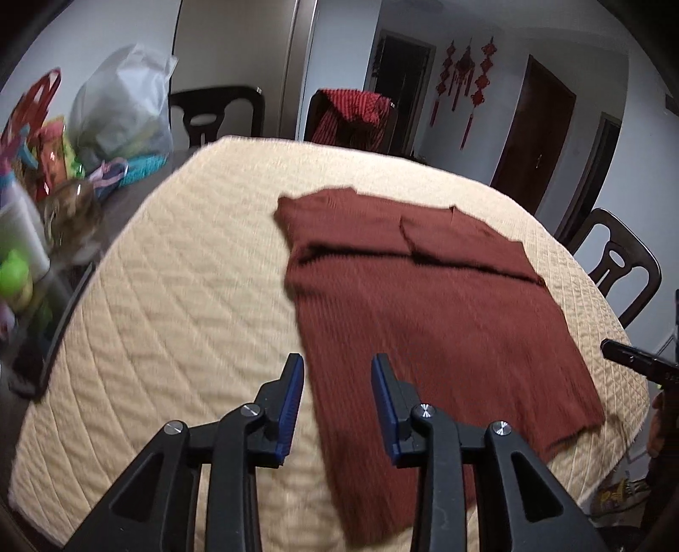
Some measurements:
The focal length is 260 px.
Can you tell how far point x=167, y=164 is from the camera? I need it in m. Round it.
approx. 0.44 metres
Tell which is farther away: point x=282, y=354 or point x=135, y=210.
point x=135, y=210
Please report the distance between the lens and point x=427, y=82. I need it in m. Round it.
approx. 2.49 metres
Between point x=442, y=285 and point x=379, y=99, which is at greater depth?
point x=379, y=99
How far is point x=428, y=344 from where the picture was taken? I need it in m. Round it.
approx. 0.18 metres
What's the as-the-crow-flies distance from point x=282, y=354 to point x=427, y=82? I need it in m. Round it.
approx. 3.84 metres
What distance separates point x=167, y=164 from point x=379, y=99? I need it in m. Round it.
approx. 0.88 metres
